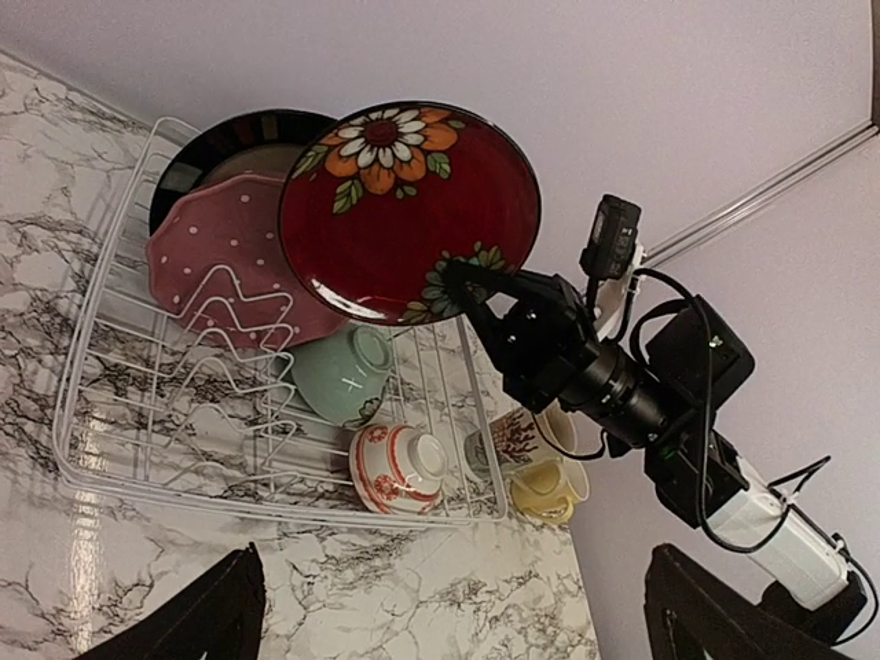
**Question:** Which of the two, the dish rack near (179,418) or the dark-red plate near (410,186), is closer to the gripper's fingertips right now?
**Answer:** the dark-red plate

**Question:** Looking at the picture, would you say the dark-red plate near (410,186) is left or right of the pink dotted plate near (217,233)?
**Answer:** right

**Question:** Quick one: down or up in the image to get the gripper lined up with the pink dotted plate near (217,233)?
**Answer:** up

